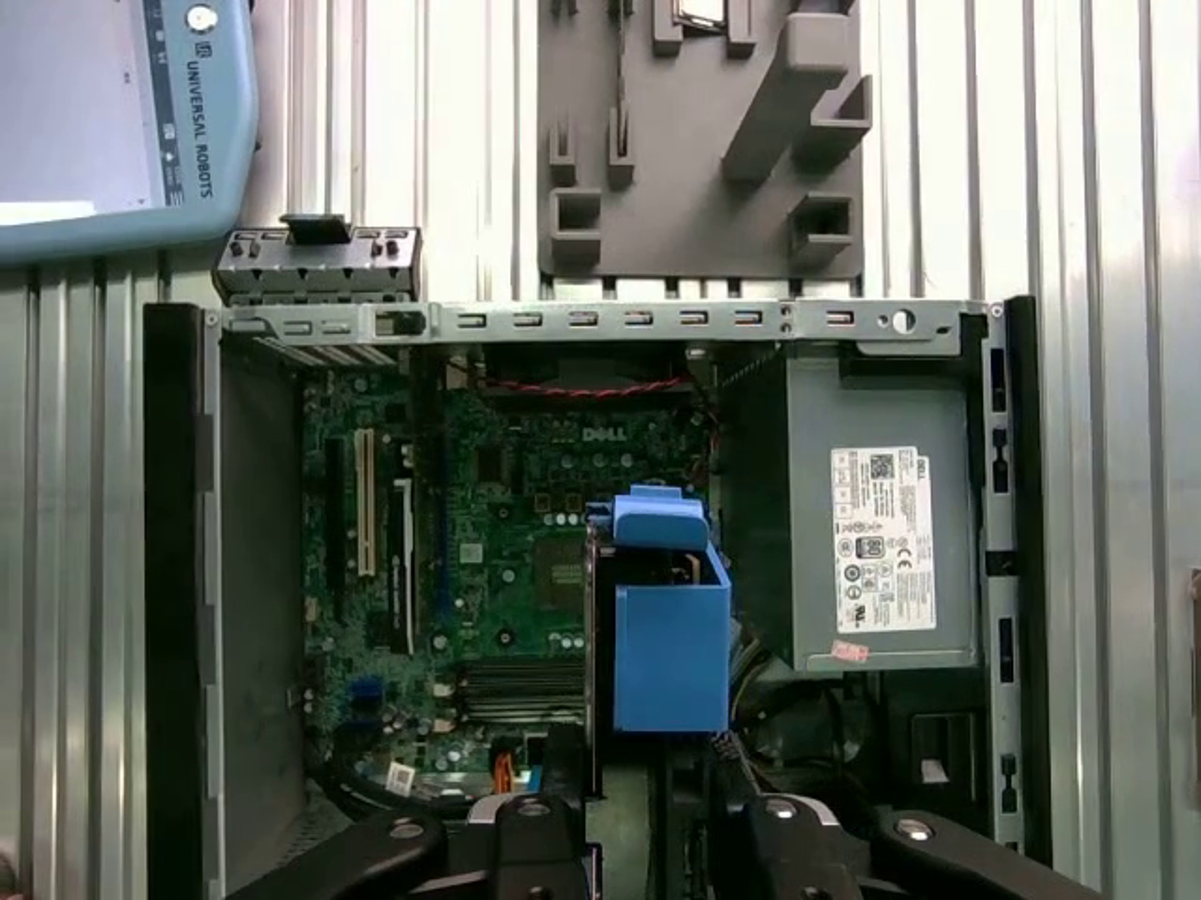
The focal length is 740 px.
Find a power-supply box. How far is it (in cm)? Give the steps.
Position in the image: (873, 516)
Edge pixels: (867, 366), (867, 670)
Size in the image = 670 - 366 = 304 px
Physical size: about 12.8 cm
Distance = focal length * physical size / size in the image = 740 * 12.8 / 304 = 31.2 cm
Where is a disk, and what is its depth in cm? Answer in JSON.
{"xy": [667, 630], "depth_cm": 12.6}
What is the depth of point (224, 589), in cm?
30.6
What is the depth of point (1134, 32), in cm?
48.9
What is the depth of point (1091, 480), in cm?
47.7
